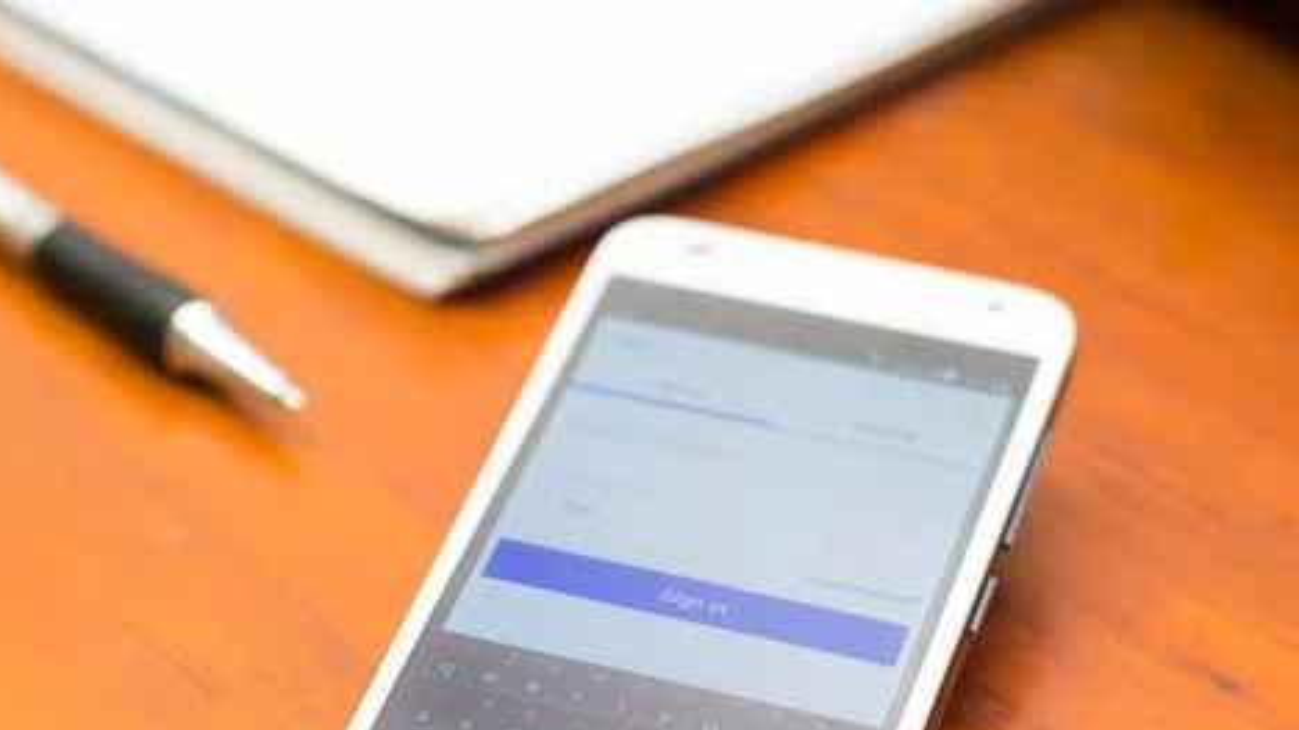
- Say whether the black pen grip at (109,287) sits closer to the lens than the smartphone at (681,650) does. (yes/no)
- No
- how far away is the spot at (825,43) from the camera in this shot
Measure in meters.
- Around 0.488m
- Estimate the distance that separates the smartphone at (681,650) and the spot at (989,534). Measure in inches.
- Around 1.8in
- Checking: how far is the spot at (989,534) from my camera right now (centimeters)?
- Around 39.1cm
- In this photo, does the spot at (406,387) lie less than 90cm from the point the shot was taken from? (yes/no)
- Yes
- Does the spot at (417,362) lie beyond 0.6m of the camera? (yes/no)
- No
